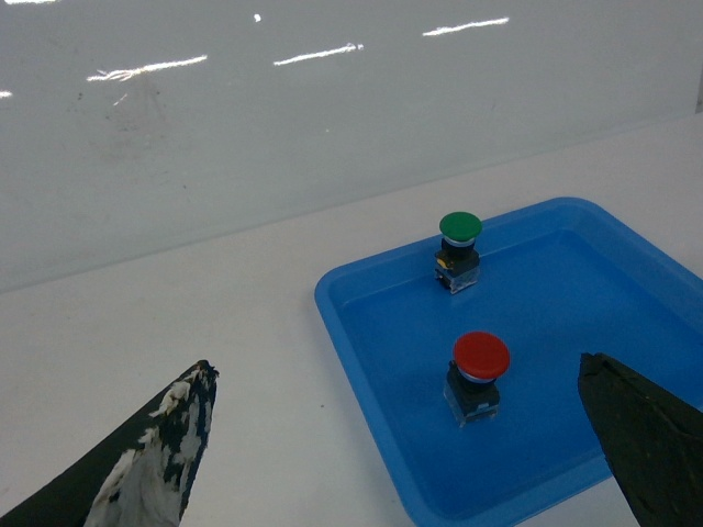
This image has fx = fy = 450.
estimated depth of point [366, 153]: 22.6 inches.
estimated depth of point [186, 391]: 3.4 inches.
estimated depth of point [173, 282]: 19.2 inches.
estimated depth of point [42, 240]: 20.1 inches.
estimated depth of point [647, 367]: 14.4 inches.
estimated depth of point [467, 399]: 12.4 inches.
